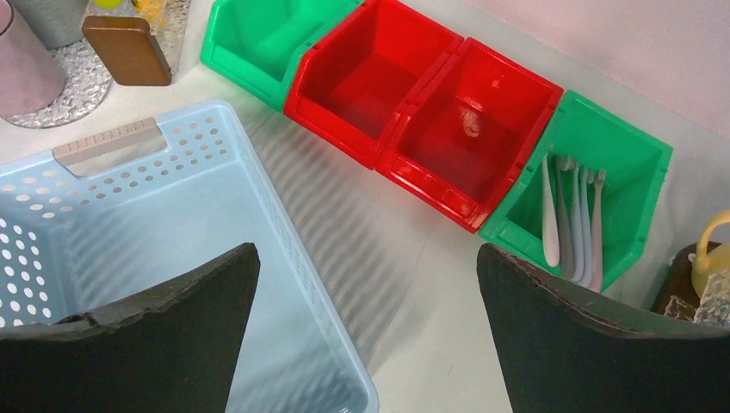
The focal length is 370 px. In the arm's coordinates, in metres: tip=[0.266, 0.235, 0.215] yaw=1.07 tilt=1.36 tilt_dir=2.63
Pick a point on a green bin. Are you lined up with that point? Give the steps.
Green bin: at (586, 135)
Where the gripper would land if lowered straight down: (355, 333)
Gap right in the picture ≈ 0.249 m
Gap up in the picture ≈ 0.203 m
Picture right, in the arm's axes = (cos(yaw), sin(yaw)) = (cos(1.07), sin(1.07)) = (0.480, 0.877)
Picture up, in the arm's axes = (-sin(yaw), cos(yaw)) = (-0.877, 0.480)
Move = gap right × picture right + gap up × picture up = 0.249 × (0.480, 0.877) + 0.203 × (-0.877, 0.480) = (-0.059, 0.316) m
Goal = tip + move = (0.266, 0.235) + (-0.059, 0.316) = (0.207, 0.551) m
Distance to move = √((-0.059)² + 0.316²) = 0.321 m
Lined up (within 0.02 m)? 0.321 ≥ 0.02, so no
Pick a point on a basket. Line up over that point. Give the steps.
Basket: at (108, 231)
Where the gripper would land if lowered straight down: (355, 333)
Gap right in the picture ≈ -0.239 m
Gap up in the picture ≈ 0.086 m
Picture right, in the arm's axes = (cos(yaw), sin(yaw)) = (cos(1.07), sin(1.07)) = (0.480, 0.877)
Picture up, in the arm's axes = (-sin(yaw), cos(yaw)) = (-0.877, 0.480)
Move = gap right × picture right + gap up × picture up = -0.239 × (0.480, 0.877) + 0.086 × (-0.877, 0.480) = (-0.190, -0.168) m
Goal = tip + move = (0.266, 0.235) + (-0.190, -0.168) = (0.076, 0.067) m
Distance to move = √((-0.190)² + (-0.168)²) = 0.254 m
Lined up already (within 0.02 m)? 0.254 ≥ 0.02, so no
